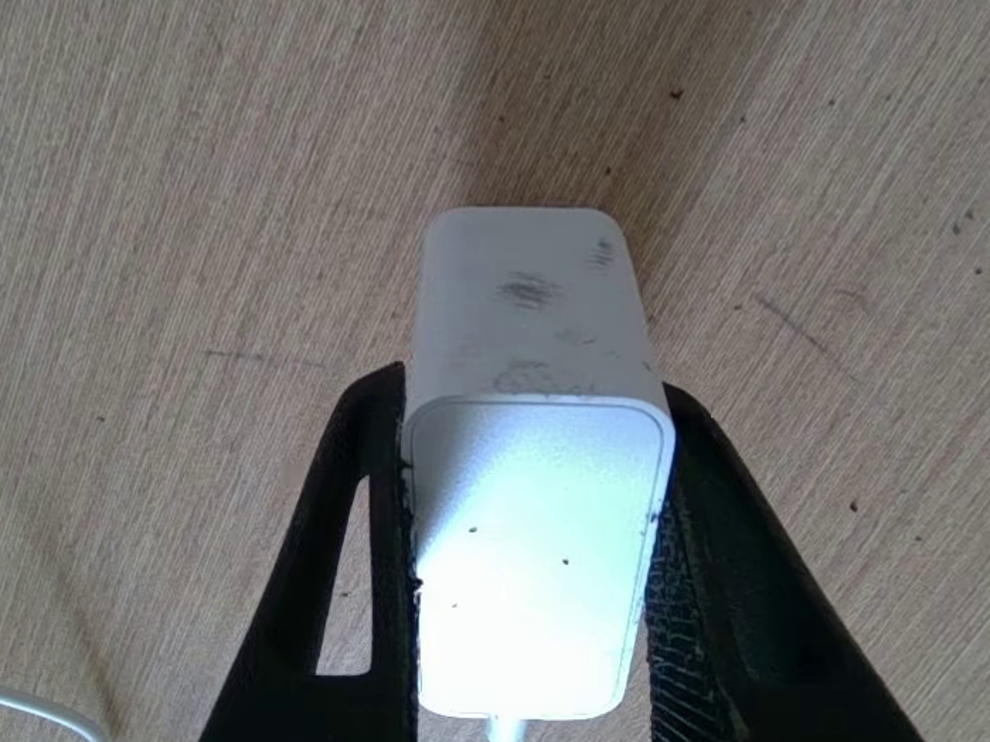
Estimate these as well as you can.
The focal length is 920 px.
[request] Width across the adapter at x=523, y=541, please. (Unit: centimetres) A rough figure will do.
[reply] around 3 cm
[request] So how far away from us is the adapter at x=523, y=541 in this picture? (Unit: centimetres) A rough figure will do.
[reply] around 11 cm
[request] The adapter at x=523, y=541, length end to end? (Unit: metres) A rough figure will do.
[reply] around 0.07 m
